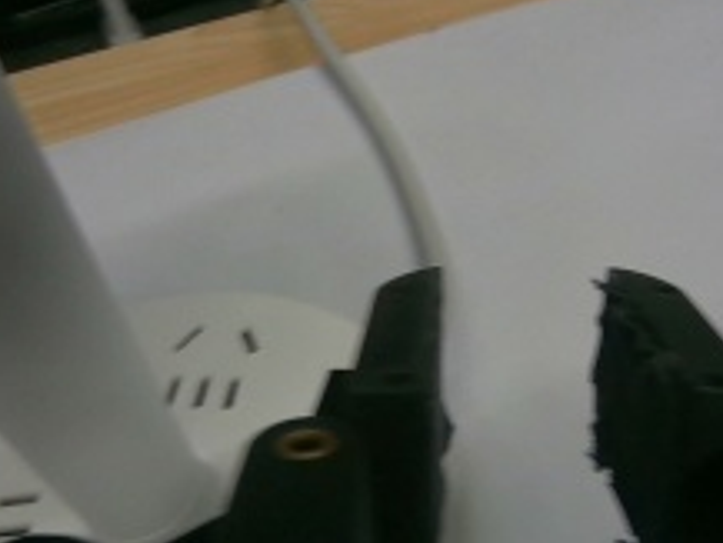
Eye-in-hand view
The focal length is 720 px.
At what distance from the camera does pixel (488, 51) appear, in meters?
It's roughly 0.298m from the lens.
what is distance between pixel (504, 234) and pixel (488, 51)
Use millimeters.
About 109mm, straight-line.
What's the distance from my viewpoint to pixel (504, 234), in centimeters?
Roughly 22.3cm.
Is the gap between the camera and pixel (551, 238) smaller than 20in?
Yes
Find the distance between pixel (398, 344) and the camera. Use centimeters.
The depth is 8.9cm.
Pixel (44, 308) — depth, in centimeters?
Approximately 9.0cm.
